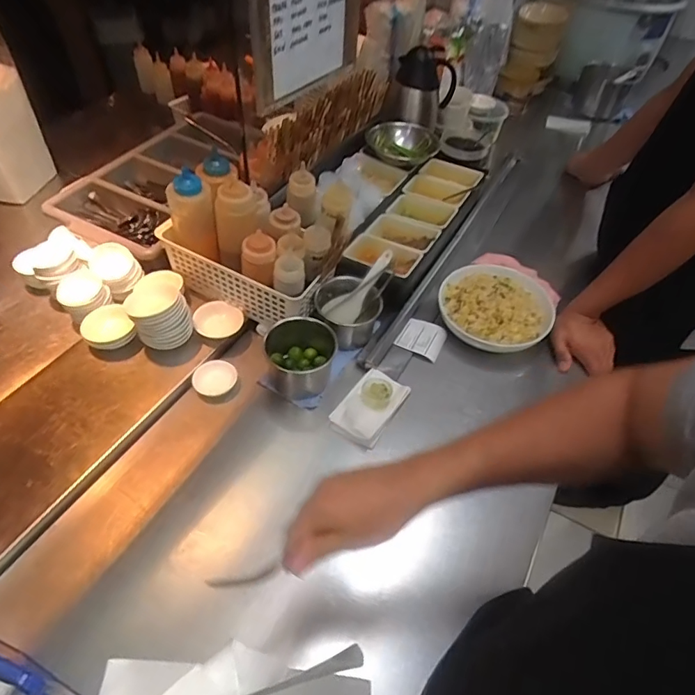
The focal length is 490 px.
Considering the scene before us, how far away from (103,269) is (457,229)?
713 mm

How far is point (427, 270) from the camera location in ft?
3.380

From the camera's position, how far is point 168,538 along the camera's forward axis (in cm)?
66.9

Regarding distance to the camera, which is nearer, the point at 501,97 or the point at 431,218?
the point at 431,218

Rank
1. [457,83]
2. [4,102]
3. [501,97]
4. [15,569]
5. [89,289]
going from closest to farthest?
[15,569] < [89,289] < [4,102] < [457,83] < [501,97]

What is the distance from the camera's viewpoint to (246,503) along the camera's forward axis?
2.323ft

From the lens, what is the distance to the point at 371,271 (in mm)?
902

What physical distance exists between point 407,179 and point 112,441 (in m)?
0.802

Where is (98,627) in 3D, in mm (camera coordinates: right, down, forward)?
(-307, 345, 603)

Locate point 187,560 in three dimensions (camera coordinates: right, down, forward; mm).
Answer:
(-213, 283, 651)

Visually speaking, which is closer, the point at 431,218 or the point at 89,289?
the point at 89,289

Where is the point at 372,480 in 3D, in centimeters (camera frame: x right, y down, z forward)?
(2.3, 11.9, 43.7)

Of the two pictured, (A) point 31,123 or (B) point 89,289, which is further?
(A) point 31,123

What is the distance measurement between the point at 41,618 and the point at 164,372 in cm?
37.0

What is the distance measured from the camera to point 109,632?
600mm

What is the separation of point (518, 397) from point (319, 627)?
48.3 cm

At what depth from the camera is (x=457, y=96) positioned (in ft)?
4.108

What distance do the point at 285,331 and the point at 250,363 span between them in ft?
0.303

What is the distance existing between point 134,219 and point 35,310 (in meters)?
0.249

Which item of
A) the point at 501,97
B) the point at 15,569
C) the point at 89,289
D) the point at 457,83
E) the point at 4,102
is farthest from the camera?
the point at 501,97

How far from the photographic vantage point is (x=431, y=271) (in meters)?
1.036

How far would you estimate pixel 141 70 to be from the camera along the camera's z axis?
1.355m

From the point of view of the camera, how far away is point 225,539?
2.214ft
